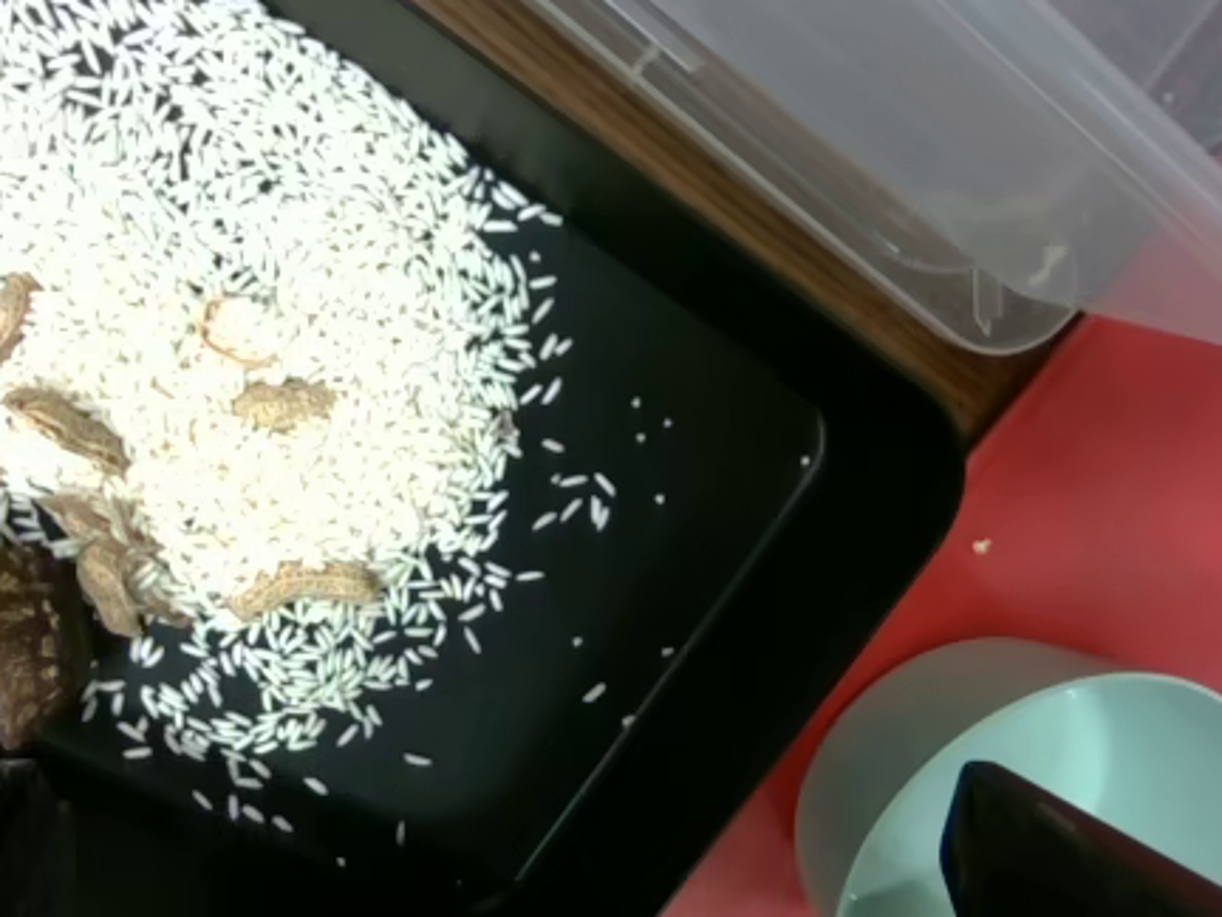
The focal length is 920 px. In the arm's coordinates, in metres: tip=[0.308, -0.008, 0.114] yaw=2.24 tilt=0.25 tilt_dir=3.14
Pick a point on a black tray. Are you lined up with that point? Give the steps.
Black tray: at (567, 810)
Spot straight below the gripper: (421, 503)
Offset right in the picture ≈ 0.037 m
Offset up in the picture ≈ -0.088 m
Picture right, in the arm's axes = (cos(yaw), sin(yaw)) = (cos(2.24), sin(2.24)) = (-0.620, 0.784)
Picture up, in the arm's axes = (-sin(yaw), cos(yaw)) = (-0.784, -0.620)
Move = offset right × picture right + offset up × picture up = 0.037 × (-0.620, 0.784) + (-0.088) × (-0.784, -0.620) = (0.046, 0.084) m
Goal = tip + move = (0.308, -0.008) + (0.046, 0.084) = (0.354, 0.076) m
Distance to move = √(0.046² + 0.084²) = 0.096 m
Lined up (within 0.02 m)? 0.096 ≥ 0.02, so no
